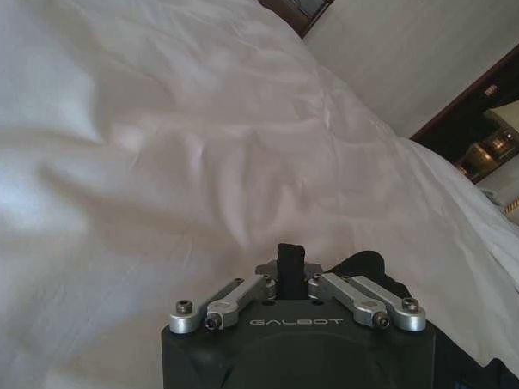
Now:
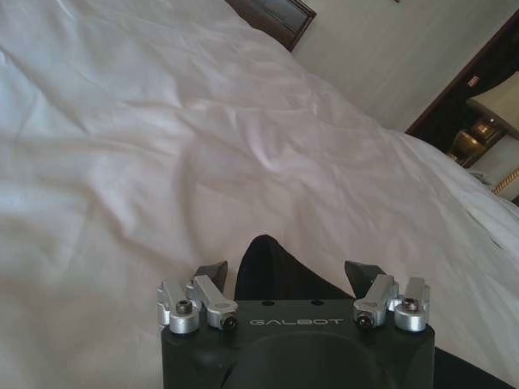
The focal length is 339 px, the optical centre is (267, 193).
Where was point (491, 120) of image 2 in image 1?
[509, 136]
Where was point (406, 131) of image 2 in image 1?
[412, 137]
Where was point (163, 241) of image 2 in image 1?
out of view
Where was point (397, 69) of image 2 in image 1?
[412, 68]
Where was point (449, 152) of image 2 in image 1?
[459, 164]
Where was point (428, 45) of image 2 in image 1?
[448, 46]
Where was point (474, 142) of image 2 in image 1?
[487, 157]
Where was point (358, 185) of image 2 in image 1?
[383, 249]
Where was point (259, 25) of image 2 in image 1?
[269, 3]
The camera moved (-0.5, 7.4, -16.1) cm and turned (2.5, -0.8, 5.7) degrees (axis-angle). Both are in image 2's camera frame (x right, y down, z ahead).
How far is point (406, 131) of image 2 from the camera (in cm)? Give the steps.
Match in image 1: (412, 137)
Lens distortion: small
Without the rotation = (412, 137) rotated by (-2.5, 0.8, -5.7) degrees = (411, 137)
Shift in y = 137 - 131 = 6 px, too small to triangulate
Depth by eye ~ 366.1 cm
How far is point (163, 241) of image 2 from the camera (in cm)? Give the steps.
Match in image 1: out of view, so can't triangulate
Depth by eye ~ 20.1 cm
